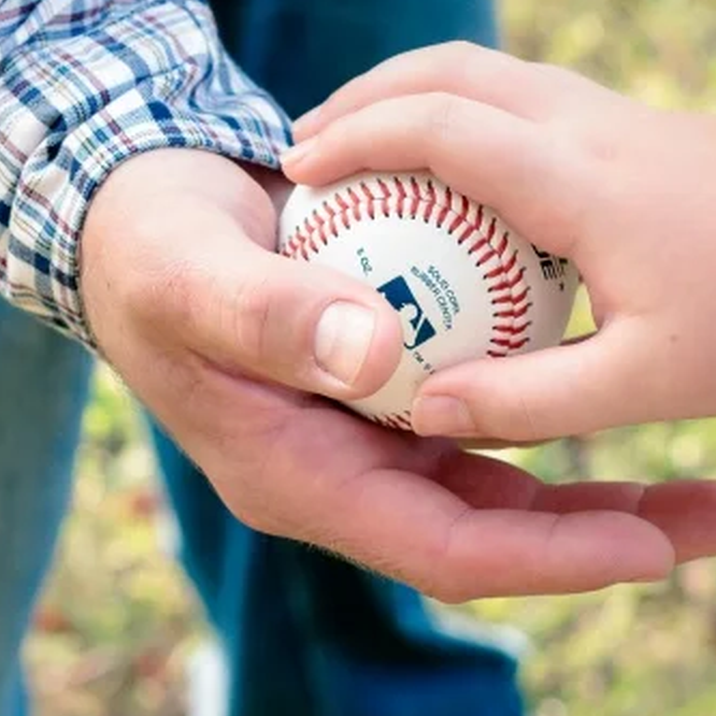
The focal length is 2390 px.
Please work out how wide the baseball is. 7.3 cm.
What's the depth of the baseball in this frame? 57.1 cm.
